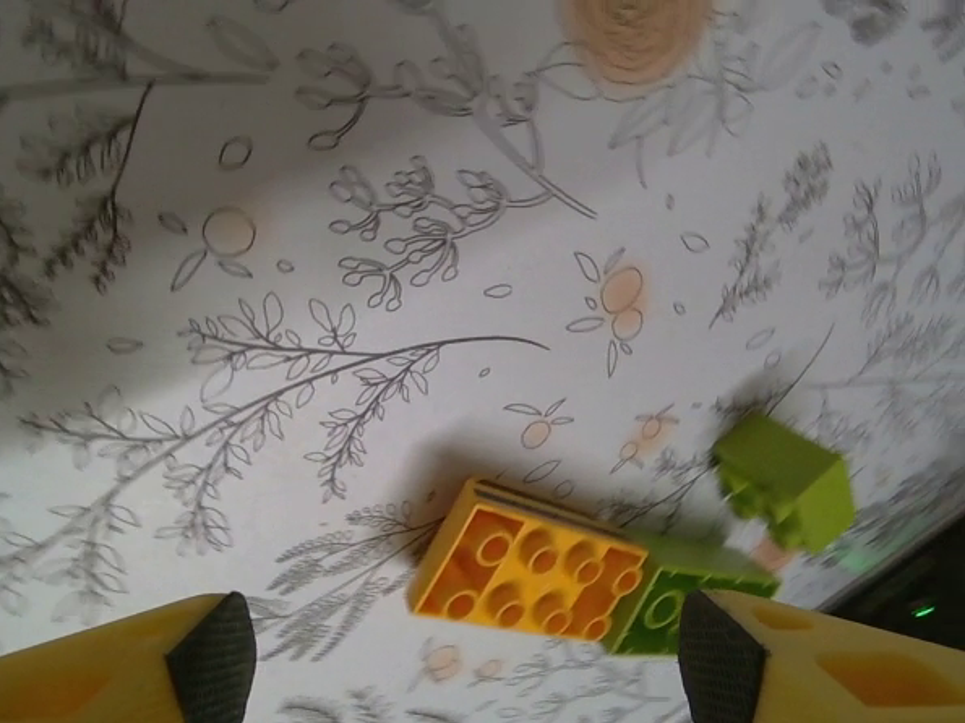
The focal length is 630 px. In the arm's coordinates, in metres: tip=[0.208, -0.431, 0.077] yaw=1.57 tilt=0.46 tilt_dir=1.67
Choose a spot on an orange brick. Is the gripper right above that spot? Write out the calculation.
Orange brick: at (534, 571)
Going straight down, the gripper lands at: (346, 451)
Offset right in the picture ~ 0.037 m
Offset up in the picture ~ -0.032 m
Picture right, in the arm's axes = (cos(yaw), sin(yaw)) = (cos(1.57), sin(1.57)) = (0.001, 1.000)
Picture up, in the arm's axes = (-sin(yaw), cos(yaw)) = (-1.000, 0.001)
Move = offset right * picture right + offset up * picture up = 0.037 * (0.001, 1.000) + (-0.032) * (-1.000, 0.001) = (0.032, 0.037) m
Target = tip + move = (0.208, -0.431) + (0.032, 0.037) = (0.240, -0.394) m
Length of the move = sqrt(0.032**2 + 0.037**2) = 0.049 m
Lined up (within 0.02 m)? 0.049 >= 0.02, so no
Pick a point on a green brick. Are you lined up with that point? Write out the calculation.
Green brick: at (665, 590)
Going straight down, the gripper lands at: (346, 451)
Offset right in the picture ~ 0.084 m
Offset up in the picture ~ -0.058 m
Picture right, in the arm's axes = (cos(yaw), sin(yaw)) = (cos(1.57), sin(1.57)) = (0.001, 1.000)
Picture up, in the arm's axes = (-sin(yaw), cos(yaw)) = (-1.000, 0.001)
Move = offset right * picture right + offset up * picture up = 0.084 * (0.001, 1.000) + (-0.058) * (-1.000, 0.001) = (0.058, 0.084) m
Target = tip + move = (0.208, -0.431) + (0.058, 0.084) = (0.266, -0.347) m
Length of the move = sqrt(0.058**2 + 0.084**2) = 0.102 m
Lined up (within 0.02 m)? 0.102 >= 0.02, so no
